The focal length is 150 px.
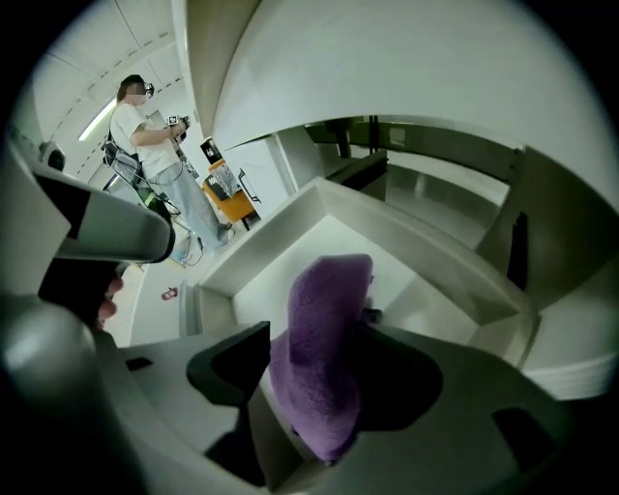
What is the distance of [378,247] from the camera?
15.9 cm

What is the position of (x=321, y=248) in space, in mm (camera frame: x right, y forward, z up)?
(14, 190, 0)

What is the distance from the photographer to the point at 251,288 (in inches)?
7.70

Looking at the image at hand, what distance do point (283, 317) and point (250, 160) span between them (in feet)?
0.874

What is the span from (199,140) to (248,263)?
4.223 meters

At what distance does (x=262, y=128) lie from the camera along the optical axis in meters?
0.123

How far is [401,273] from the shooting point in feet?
0.439

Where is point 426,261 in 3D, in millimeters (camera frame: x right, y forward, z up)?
(98, 105, -11)

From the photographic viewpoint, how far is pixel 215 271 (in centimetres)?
16.2

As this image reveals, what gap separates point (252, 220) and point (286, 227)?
1.241m

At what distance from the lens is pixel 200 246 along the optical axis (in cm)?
141.6

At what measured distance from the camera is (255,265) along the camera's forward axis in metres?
0.194

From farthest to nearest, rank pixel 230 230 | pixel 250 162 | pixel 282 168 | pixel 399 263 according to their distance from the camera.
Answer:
pixel 230 230 > pixel 250 162 > pixel 282 168 > pixel 399 263

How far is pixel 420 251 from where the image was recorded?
10.5 centimetres

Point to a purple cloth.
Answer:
(324, 357)

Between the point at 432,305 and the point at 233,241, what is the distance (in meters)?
1.396

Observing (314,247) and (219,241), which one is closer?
(314,247)

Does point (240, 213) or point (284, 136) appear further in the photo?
point (240, 213)

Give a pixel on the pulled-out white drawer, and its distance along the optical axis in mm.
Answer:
(290,226), 192 mm
